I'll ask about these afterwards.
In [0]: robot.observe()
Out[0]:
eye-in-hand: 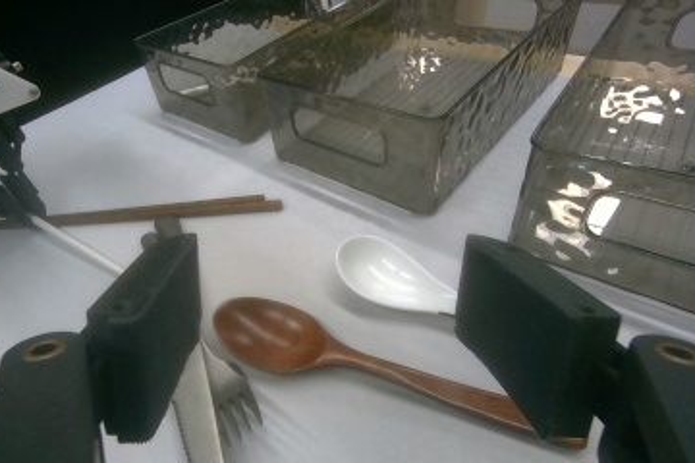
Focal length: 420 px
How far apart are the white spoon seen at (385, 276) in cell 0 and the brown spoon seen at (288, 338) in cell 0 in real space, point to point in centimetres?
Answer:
6.9cm
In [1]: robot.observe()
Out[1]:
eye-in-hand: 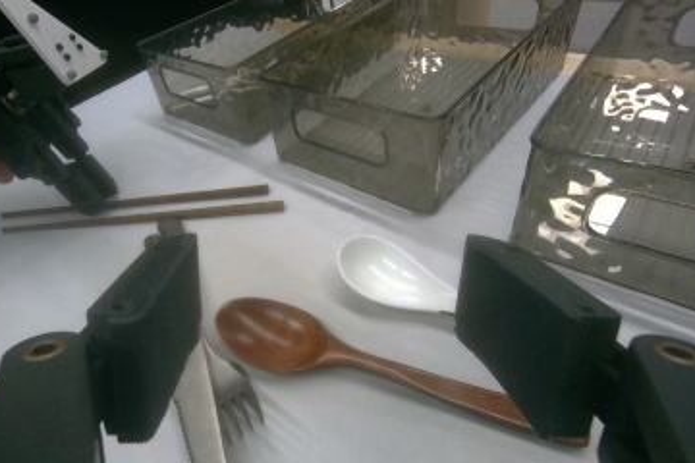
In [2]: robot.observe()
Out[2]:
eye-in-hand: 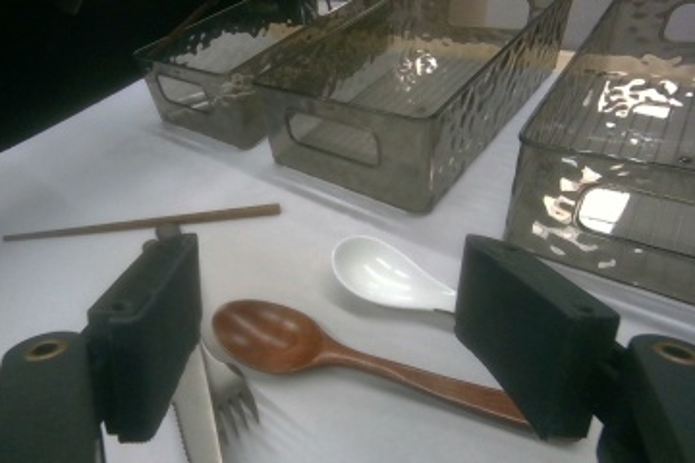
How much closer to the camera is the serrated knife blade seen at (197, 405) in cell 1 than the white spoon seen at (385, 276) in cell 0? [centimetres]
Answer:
4.4cm
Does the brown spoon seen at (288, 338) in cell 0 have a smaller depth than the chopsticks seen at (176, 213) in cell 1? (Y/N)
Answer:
Y
